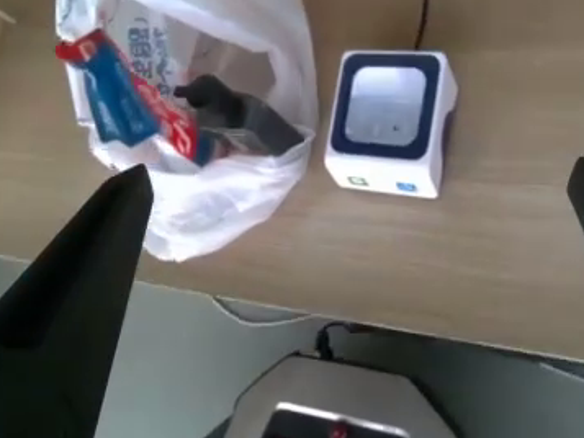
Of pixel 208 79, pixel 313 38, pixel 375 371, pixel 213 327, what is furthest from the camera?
pixel 213 327

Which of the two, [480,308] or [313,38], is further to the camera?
[313,38]

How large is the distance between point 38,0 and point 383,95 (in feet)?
1.929

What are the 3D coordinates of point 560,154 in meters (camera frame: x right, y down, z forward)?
(0.227, -0.055, 0.440)

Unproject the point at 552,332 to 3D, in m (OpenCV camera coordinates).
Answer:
(0.203, 0.089, 0.409)

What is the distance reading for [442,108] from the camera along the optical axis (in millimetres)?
436

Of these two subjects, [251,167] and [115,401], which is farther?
[115,401]

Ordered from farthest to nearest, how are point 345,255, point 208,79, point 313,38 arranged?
point 313,38
point 345,255
point 208,79

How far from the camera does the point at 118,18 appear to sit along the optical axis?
594 millimetres

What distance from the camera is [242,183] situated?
48.0 cm

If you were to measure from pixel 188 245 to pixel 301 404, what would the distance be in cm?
57.6

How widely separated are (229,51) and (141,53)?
0.098 m

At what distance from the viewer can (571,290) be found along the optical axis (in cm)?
41.1

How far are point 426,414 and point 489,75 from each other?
0.637m

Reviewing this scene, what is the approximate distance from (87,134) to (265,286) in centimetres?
31.7

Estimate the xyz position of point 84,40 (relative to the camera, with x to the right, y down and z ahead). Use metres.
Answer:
(-0.186, -0.162, 0.488)

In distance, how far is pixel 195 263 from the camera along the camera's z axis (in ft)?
1.813

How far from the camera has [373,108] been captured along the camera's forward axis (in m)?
0.451

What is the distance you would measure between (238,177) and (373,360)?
0.804 metres

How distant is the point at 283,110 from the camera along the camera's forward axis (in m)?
0.506

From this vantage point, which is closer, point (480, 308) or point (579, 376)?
point (480, 308)

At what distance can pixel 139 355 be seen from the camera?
1.418 metres

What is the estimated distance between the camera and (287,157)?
488mm
